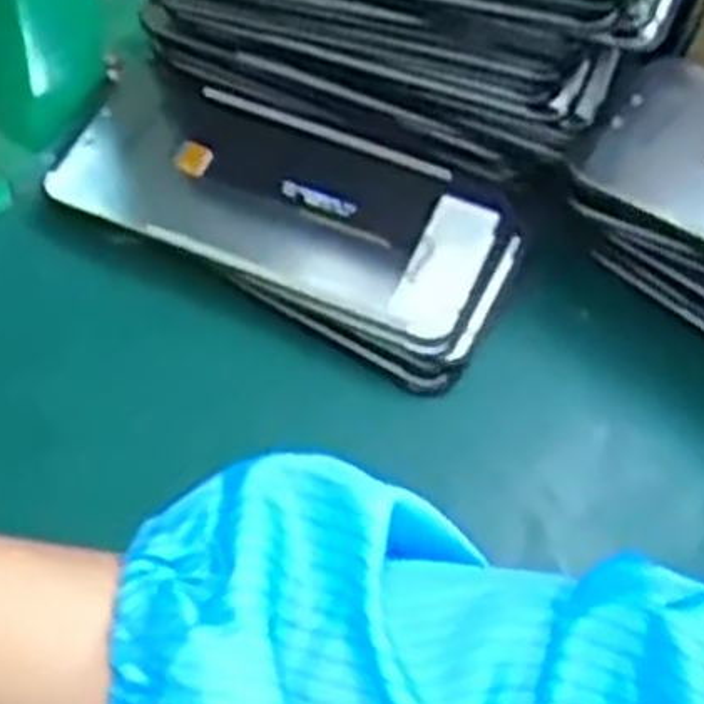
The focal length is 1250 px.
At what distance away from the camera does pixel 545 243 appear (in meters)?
0.467

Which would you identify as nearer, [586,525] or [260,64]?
[586,525]

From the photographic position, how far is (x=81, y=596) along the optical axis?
32.3 centimetres

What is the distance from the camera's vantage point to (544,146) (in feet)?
1.500

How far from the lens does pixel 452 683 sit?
296 millimetres

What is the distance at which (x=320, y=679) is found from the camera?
0.304 meters

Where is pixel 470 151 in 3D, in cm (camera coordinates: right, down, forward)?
(4.3, -7.4, 47.0)

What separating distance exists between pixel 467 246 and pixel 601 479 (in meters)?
0.091

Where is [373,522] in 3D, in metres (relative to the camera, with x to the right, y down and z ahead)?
(0.005, 0.042, 0.307)

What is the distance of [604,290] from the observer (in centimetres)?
46.7

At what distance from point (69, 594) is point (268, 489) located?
0.196 feet

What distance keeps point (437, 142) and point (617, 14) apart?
0.277ft

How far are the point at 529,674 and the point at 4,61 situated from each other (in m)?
0.266

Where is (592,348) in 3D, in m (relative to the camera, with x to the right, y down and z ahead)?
(0.085, -0.001, 0.456)

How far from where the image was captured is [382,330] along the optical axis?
42.3 cm

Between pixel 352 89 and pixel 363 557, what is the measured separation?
0.224m

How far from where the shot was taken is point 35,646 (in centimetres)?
31.8

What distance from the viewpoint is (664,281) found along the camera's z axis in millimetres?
457

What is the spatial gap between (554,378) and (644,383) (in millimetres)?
33
